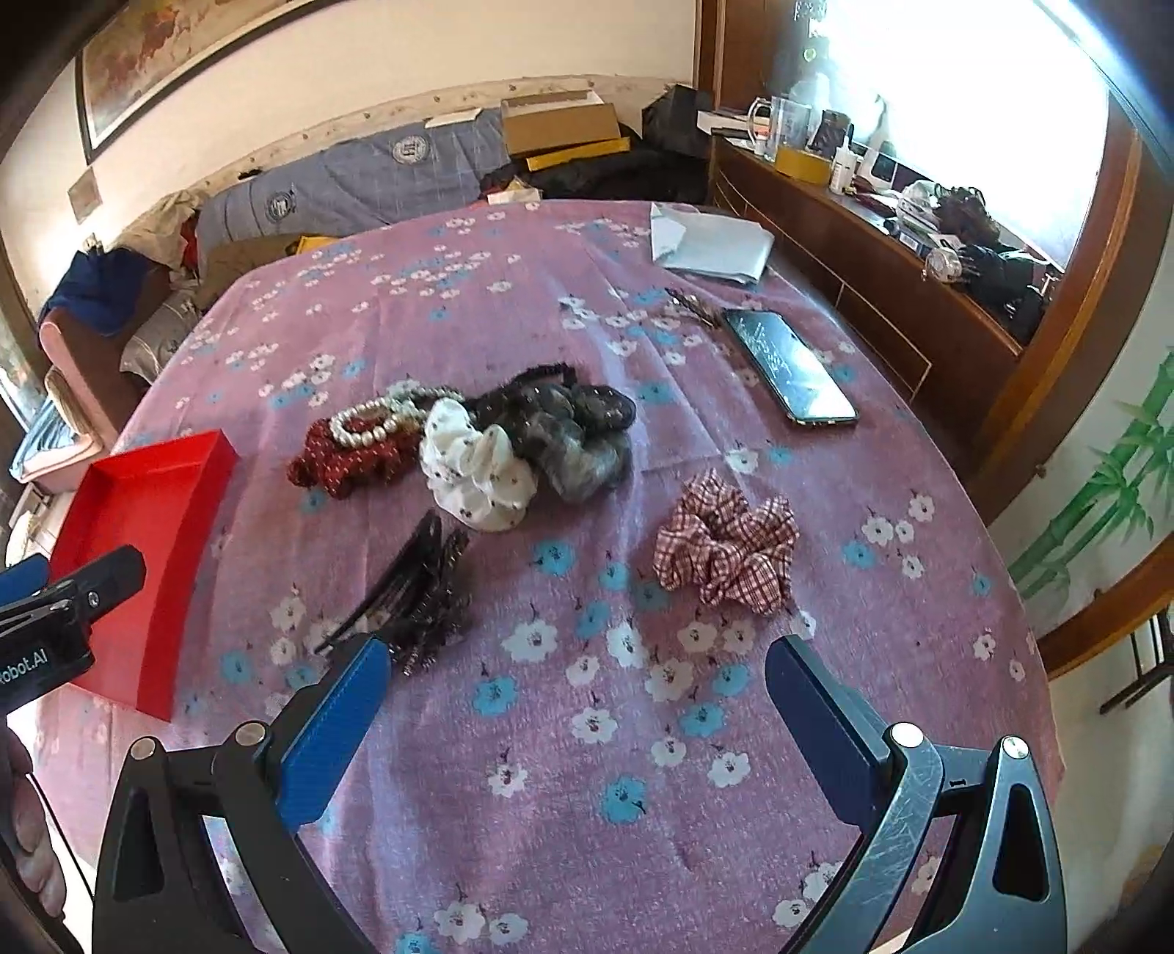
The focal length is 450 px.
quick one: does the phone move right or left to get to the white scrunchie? Left
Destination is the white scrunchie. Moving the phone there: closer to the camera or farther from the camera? Closer
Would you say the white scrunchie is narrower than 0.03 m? No
